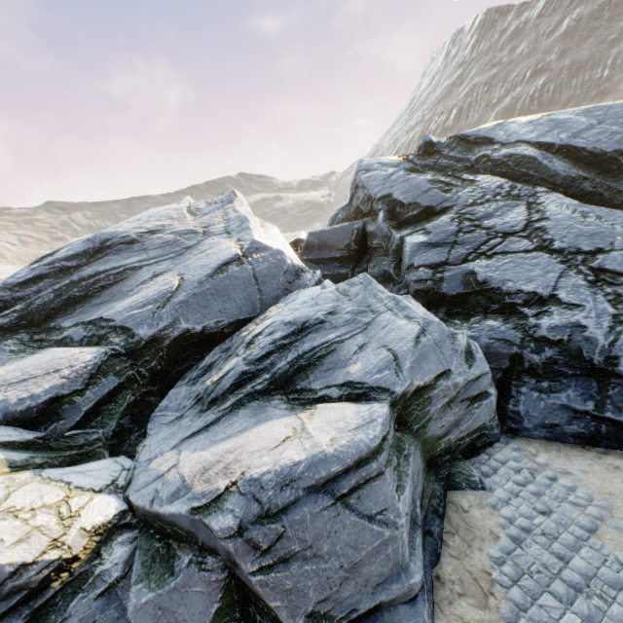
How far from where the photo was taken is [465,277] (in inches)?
309

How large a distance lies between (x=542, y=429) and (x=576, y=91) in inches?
3014

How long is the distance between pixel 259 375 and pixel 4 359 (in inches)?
301

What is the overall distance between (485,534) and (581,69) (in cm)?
8287

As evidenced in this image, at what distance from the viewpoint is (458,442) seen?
6.13 meters

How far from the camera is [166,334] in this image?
764 centimetres

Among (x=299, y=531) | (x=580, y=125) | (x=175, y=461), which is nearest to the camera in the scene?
(x=299, y=531)

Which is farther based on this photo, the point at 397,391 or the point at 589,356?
the point at 589,356

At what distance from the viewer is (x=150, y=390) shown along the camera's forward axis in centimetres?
814

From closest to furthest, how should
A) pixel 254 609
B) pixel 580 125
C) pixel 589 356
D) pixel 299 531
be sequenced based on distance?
pixel 299 531, pixel 254 609, pixel 589 356, pixel 580 125

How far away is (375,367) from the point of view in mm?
5422

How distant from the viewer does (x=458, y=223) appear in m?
9.15

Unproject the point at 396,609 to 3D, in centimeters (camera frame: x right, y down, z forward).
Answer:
(107, 375, 392)

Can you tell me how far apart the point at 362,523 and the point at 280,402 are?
2402mm

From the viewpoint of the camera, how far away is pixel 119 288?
10.2 meters

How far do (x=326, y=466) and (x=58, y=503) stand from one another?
14.2 ft

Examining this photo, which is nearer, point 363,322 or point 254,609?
point 254,609

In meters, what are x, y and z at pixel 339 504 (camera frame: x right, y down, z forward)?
(0.35, 2.46, 3.96)

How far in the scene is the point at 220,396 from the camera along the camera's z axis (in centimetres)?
643

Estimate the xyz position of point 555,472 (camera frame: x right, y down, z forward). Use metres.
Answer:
(4.43, 2.93, 5.66)

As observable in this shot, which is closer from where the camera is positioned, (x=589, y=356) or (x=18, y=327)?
(x=589, y=356)

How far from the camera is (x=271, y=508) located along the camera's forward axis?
154 inches

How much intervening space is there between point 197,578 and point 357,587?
6.64ft
